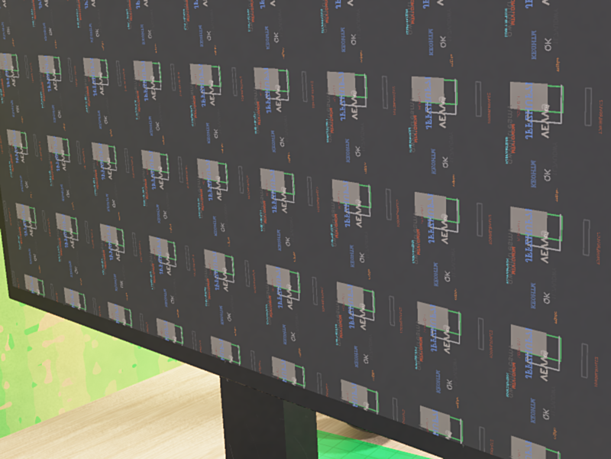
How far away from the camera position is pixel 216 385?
975 millimetres

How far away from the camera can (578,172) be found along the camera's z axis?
42.0 cm

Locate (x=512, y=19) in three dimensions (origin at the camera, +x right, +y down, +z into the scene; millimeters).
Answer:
(82, -83, 427)

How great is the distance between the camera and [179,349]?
0.643 meters

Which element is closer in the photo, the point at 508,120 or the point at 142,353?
the point at 508,120

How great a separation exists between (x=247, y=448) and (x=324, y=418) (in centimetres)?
26.8

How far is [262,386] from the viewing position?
0.593 m

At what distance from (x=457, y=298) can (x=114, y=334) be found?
0.289 m

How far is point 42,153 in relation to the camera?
0.709 meters

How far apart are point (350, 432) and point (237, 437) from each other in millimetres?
244

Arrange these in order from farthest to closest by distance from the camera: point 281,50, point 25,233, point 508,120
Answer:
point 25,233 > point 281,50 > point 508,120

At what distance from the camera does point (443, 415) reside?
499 millimetres

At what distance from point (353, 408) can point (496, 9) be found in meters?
0.217

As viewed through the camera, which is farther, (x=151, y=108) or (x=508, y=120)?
(x=151, y=108)

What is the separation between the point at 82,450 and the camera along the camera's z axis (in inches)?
33.80

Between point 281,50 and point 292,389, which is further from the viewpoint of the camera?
point 292,389

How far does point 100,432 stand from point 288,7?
49.0 centimetres

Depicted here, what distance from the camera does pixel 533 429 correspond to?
46.3cm

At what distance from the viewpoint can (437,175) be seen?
47.2cm

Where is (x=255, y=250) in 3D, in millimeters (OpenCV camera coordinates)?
(-27, 11, 572)

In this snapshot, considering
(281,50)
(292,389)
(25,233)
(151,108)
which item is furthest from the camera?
(25,233)

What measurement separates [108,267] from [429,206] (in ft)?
0.891

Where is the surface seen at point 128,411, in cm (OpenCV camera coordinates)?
(-15.3, 15.6, 92.9)
